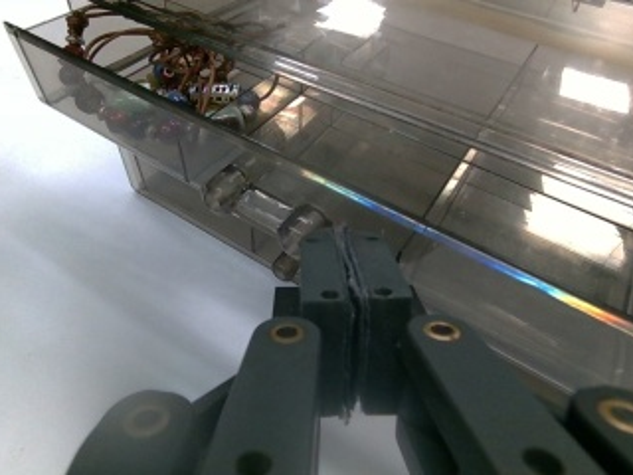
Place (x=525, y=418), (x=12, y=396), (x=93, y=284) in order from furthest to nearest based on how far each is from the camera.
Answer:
(x=93, y=284), (x=12, y=396), (x=525, y=418)

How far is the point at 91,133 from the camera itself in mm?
254

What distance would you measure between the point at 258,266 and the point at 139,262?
0.183 feet

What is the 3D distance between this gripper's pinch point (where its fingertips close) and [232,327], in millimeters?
86

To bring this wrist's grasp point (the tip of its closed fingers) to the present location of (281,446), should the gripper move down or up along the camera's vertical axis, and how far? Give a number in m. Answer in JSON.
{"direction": "down", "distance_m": 0.018}

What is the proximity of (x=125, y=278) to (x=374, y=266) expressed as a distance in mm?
150

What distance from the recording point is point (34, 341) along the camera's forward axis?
0.562ft

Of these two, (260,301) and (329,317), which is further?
(260,301)

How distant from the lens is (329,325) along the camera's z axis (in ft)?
0.24

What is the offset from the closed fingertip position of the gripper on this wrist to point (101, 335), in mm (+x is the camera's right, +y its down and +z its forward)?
(-94, 34, 62)

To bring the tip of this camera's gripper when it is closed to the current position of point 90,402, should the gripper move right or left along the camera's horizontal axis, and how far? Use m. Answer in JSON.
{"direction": "left", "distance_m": 0.090}

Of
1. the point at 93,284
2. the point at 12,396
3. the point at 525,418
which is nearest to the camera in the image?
the point at 525,418

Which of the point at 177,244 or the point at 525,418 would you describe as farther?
the point at 177,244

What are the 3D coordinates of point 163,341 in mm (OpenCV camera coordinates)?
(-63, 43, 175)

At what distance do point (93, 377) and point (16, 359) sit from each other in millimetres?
33

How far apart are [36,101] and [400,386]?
0.988ft

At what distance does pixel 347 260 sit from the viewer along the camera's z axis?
83mm

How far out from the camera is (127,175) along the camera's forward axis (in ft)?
0.72

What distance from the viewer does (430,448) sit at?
0.214 ft

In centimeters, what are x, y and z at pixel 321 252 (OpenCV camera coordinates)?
(0.1, 0.3, 8.5)

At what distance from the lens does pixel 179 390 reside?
0.534ft

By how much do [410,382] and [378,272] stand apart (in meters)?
0.02

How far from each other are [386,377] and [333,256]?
24mm

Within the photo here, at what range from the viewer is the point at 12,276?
7.46 inches

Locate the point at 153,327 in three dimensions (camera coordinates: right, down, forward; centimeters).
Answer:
(-6.9, 3.8, 17.9)

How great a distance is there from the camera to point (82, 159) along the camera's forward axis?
240mm
